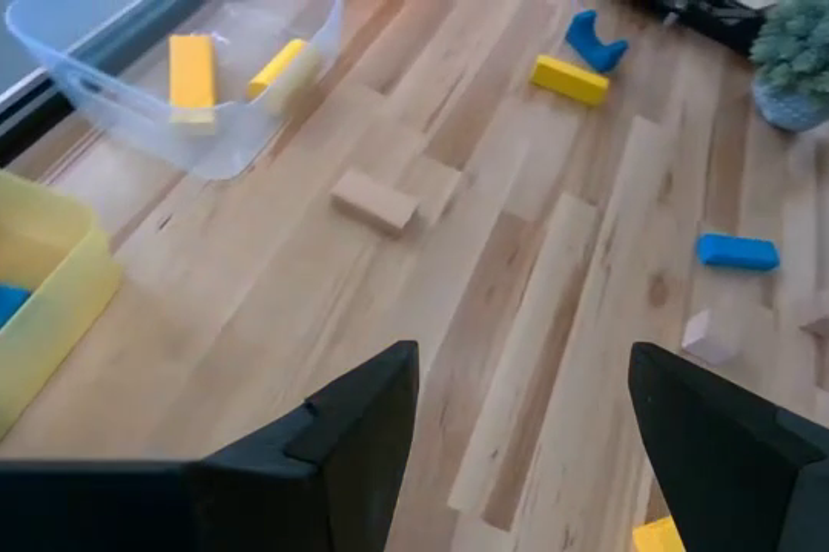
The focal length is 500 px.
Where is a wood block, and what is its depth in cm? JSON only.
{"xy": [370, 200], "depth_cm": 37.9}
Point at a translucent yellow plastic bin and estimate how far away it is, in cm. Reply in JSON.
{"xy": [36, 344], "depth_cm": 25.9}
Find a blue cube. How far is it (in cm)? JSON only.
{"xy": [749, 253], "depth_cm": 45.5}
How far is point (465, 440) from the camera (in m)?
0.331
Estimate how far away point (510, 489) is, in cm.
32.5
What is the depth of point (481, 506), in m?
0.315
